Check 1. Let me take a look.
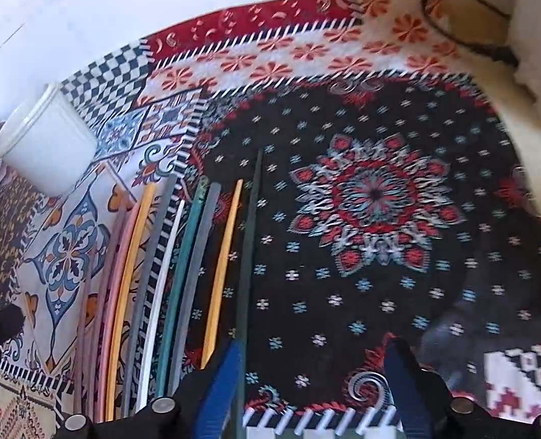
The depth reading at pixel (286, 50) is 11.6 inches.
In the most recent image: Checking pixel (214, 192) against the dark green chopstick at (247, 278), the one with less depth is the dark green chopstick at (247, 278).
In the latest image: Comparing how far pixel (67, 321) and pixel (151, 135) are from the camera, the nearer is pixel (67, 321).
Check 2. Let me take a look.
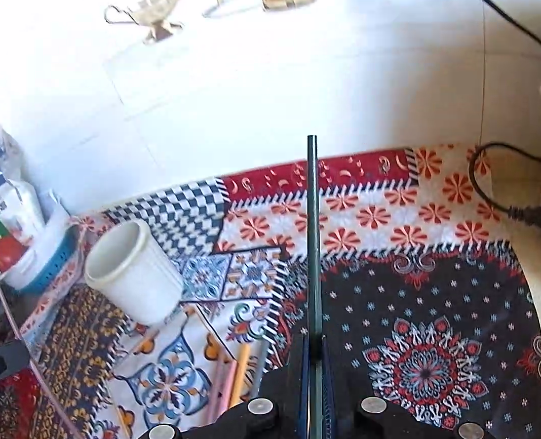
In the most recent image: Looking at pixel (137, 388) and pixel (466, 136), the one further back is pixel (466, 136).
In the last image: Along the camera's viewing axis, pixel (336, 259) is 12.5 inches out.
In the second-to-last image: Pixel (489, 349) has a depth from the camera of 4.7 inches.
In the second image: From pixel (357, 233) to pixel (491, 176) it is 7.3 inches.
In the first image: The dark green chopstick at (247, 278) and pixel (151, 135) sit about 7.1 inches from each other.
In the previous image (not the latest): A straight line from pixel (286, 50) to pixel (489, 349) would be 12.3 inches long.
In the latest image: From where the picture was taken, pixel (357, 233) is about 13.1 inches away.
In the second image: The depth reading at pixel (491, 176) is 12.2 inches.
